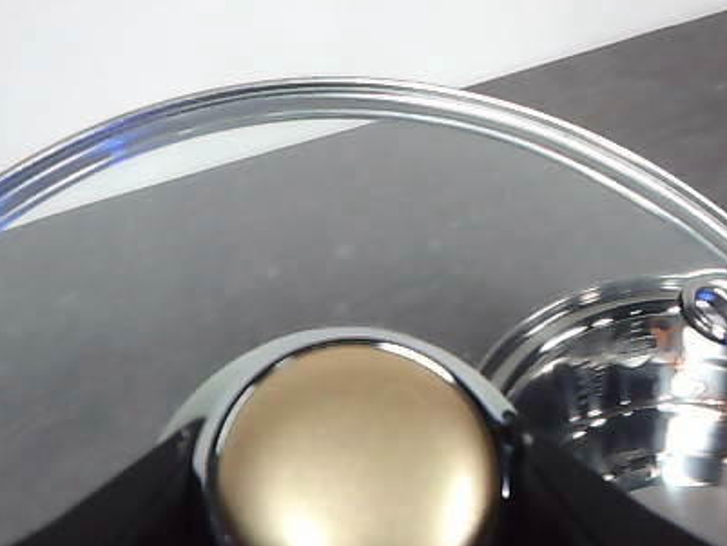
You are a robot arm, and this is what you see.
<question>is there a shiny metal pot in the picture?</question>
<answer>yes, there's a shiny metal pot on the right side.</answer>
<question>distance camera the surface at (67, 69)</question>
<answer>0.764 m from the camera.</answer>
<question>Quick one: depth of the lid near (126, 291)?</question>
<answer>Depth: 0.744 m.</answer>
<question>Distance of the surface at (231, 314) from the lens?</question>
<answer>I'd estimate 0.695 m.</answer>
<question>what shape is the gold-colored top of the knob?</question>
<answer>round, like a circle</answer>
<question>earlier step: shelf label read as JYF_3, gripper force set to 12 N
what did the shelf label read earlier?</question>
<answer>JYF_3</answer>
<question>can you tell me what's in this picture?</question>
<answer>a close-up of a clear lid with a metal rim and a gold-topped knob, with a shiny metal pot behind it on a grey surface.</answer>
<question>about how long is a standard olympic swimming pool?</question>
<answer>50 meters</answer>
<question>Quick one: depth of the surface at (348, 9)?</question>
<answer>I'd say 0.803 m.</answer>
